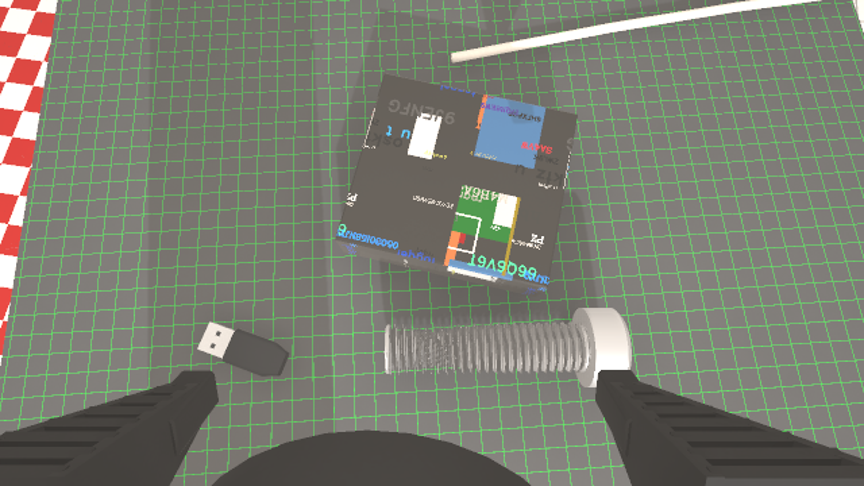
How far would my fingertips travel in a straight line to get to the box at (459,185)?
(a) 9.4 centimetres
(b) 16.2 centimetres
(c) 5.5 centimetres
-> (a) 9.4 centimetres
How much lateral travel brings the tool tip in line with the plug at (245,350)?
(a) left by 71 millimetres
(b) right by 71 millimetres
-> (a) left by 71 millimetres
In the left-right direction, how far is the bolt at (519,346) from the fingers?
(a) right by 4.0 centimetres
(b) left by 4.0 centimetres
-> (a) right by 4.0 centimetres
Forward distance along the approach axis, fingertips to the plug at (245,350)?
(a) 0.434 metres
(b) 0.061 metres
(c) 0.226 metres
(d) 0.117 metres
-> (b) 0.061 metres
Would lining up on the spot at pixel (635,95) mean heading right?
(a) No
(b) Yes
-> (b) Yes
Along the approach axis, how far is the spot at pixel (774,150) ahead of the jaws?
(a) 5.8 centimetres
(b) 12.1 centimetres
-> (b) 12.1 centimetres
